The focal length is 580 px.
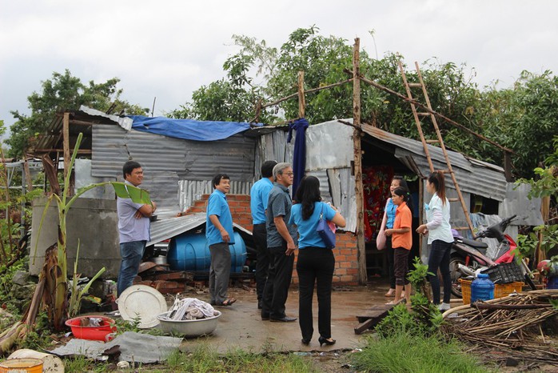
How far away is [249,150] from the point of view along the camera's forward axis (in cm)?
1327

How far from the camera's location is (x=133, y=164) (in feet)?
23.0

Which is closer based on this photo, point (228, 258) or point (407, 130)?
point (228, 258)

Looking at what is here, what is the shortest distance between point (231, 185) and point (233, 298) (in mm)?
5072

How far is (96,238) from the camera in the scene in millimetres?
7781

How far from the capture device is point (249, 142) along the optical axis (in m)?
13.2

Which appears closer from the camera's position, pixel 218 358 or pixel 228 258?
pixel 218 358

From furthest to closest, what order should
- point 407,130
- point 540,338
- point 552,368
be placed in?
1. point 407,130
2. point 540,338
3. point 552,368

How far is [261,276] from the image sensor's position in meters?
7.64

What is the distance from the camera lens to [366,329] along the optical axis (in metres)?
6.23

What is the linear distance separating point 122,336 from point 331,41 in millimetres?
14802

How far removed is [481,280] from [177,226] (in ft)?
16.1

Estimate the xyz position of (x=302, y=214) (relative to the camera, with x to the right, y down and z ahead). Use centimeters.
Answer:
(23, 27, 566)

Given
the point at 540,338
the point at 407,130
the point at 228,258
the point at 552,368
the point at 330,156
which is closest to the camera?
the point at 552,368

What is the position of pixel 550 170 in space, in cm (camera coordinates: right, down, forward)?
(301, -18, 646)

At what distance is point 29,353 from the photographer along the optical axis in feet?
15.4

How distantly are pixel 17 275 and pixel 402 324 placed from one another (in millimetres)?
5078

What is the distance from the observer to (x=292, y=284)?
33.8 ft

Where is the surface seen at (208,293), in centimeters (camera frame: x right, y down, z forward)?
(-111, 167, 912)

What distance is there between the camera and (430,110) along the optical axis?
35.9 ft

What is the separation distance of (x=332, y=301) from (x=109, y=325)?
3.74 m

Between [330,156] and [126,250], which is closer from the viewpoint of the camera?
[126,250]

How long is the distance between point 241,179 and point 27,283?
6.33 m
